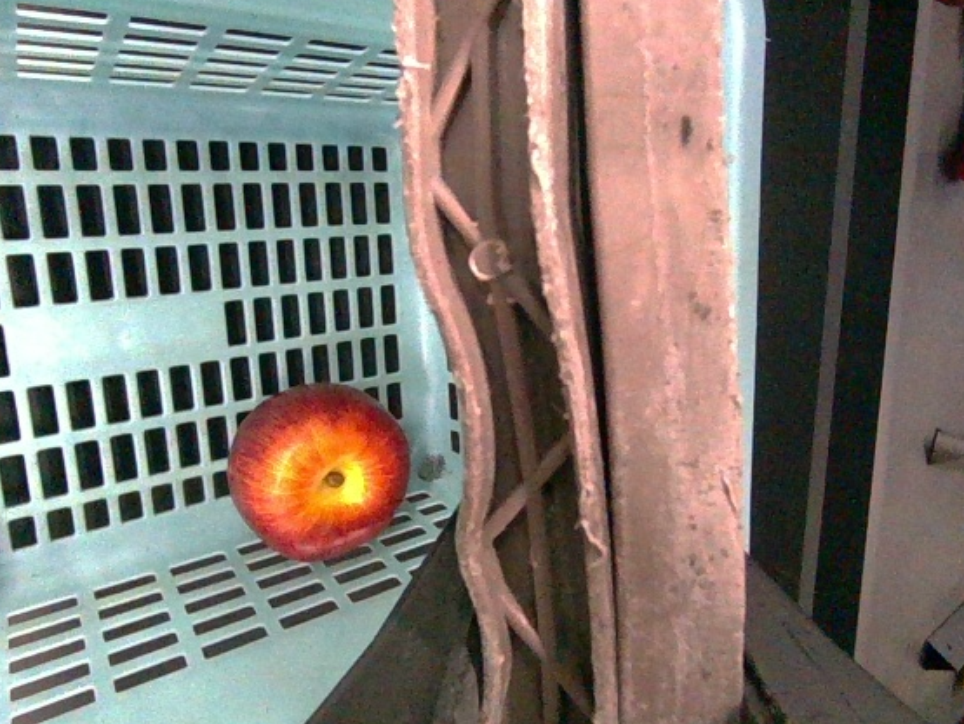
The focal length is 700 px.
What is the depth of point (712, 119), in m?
0.065
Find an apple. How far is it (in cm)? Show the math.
Position in the image: (319, 472)
Endpoints: (256, 408), (380, 532)
Apparent span = sqrt((380 - 256)**2 + (532 - 408)**2) = 175 px
Real span ~ 8.2 cm
Depth = focal length * real span / apparent span = 700 * 8.2 / 175 = 32.8 cm
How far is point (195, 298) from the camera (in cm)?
32.2
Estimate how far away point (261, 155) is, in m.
0.330
